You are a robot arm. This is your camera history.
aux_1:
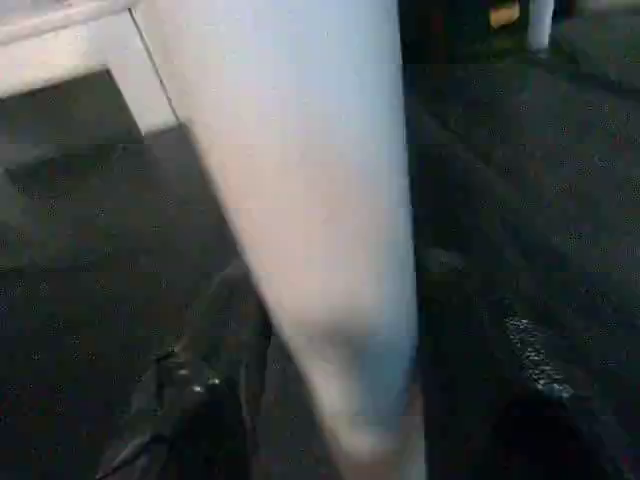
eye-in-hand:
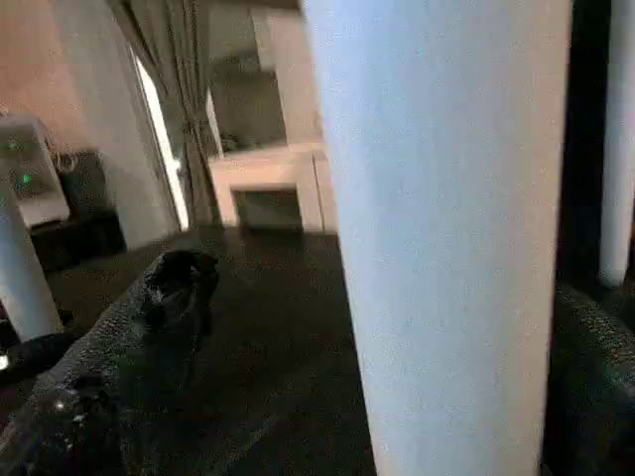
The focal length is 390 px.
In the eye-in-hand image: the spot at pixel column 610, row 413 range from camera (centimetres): 5.6
